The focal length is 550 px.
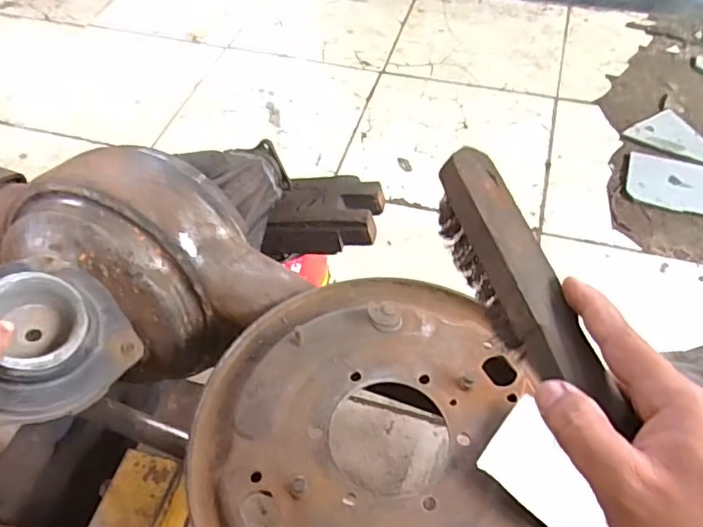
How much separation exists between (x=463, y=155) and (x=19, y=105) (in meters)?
1.18

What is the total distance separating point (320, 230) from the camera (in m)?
0.75

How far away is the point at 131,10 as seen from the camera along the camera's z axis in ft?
4.44

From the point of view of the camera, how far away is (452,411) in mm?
442

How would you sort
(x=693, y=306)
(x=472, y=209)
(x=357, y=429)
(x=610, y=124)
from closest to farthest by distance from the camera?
1. (x=472, y=209)
2. (x=357, y=429)
3. (x=693, y=306)
4. (x=610, y=124)

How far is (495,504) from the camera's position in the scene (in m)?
0.39

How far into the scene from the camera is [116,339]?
0.46 meters

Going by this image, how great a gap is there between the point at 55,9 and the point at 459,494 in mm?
1476

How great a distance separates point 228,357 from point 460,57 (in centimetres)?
100.3

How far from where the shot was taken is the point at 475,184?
31.8 centimetres

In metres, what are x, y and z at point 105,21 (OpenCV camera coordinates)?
(-0.590, -0.582, 1.328)

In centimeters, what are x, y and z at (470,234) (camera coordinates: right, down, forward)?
(6.8, -1.7, 31.7)

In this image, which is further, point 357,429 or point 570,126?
point 570,126

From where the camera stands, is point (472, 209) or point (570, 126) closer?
point (472, 209)

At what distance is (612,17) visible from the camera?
50.54 inches

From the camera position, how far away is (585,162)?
41.95 inches

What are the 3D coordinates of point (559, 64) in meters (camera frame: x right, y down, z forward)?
(0.457, -0.438, 1.218)

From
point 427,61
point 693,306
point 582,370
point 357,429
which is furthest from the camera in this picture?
point 427,61

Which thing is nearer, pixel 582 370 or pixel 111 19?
pixel 582 370

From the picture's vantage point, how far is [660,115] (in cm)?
108.6

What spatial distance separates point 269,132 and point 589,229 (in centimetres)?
64.7

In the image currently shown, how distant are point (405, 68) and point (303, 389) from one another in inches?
37.82

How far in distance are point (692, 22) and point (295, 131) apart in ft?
3.06
